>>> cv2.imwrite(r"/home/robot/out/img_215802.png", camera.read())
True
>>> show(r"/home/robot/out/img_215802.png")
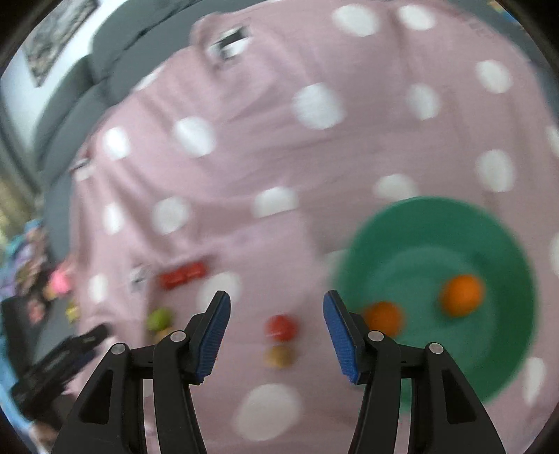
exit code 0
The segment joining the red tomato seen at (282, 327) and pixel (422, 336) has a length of 15.0 cm.
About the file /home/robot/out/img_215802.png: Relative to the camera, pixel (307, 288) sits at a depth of 24.5 cm.
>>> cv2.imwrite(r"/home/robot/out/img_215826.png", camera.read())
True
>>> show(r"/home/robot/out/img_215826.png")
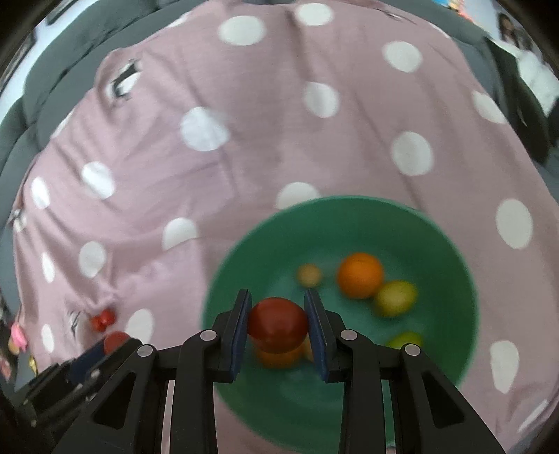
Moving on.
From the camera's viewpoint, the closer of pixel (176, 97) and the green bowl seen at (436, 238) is the green bowl seen at (436, 238).
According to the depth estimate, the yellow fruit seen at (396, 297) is 15.9 cm from the camera.
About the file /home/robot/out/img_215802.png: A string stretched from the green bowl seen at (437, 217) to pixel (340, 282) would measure 13.8 cm.
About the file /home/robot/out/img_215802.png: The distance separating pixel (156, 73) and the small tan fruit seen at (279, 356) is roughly 46.7 cm.
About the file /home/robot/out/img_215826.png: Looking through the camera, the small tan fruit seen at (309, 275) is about 21.2 cm away.
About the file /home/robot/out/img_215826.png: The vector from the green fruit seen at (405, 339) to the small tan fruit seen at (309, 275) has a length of 11.2 cm.
